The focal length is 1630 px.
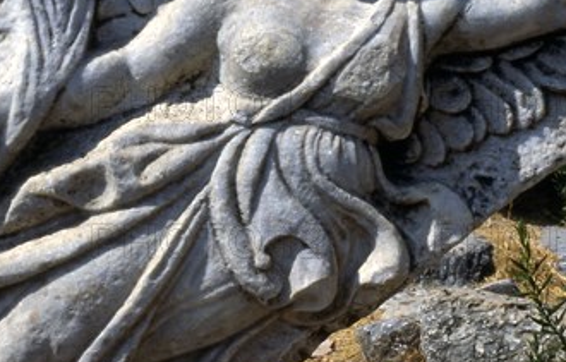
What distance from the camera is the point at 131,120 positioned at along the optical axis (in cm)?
305

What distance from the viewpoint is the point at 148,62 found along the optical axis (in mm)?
3017

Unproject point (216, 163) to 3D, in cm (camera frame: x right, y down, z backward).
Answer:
(-12, -3, -302)

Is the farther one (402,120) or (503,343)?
(503,343)

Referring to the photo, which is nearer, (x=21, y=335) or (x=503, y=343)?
(x=21, y=335)

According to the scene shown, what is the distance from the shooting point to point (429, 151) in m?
3.17

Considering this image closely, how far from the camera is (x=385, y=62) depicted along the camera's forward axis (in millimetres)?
3026

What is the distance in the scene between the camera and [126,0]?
3.06 metres

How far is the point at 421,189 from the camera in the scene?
10.3 feet

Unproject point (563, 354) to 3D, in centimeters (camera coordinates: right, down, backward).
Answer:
(77, 48, -449)

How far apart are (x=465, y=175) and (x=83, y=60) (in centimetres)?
77

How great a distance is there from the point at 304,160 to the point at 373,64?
22 centimetres

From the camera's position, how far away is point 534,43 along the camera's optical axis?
318cm

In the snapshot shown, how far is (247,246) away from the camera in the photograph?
303 cm

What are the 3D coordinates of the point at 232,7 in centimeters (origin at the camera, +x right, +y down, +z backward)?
(-9, -32, -303)

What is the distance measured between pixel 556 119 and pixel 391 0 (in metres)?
0.41

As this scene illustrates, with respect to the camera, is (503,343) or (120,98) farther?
(503,343)

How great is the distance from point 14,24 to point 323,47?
58 cm

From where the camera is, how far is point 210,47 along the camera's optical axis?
3039 millimetres

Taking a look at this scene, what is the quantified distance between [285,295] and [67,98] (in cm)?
55

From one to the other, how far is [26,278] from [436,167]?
82 centimetres
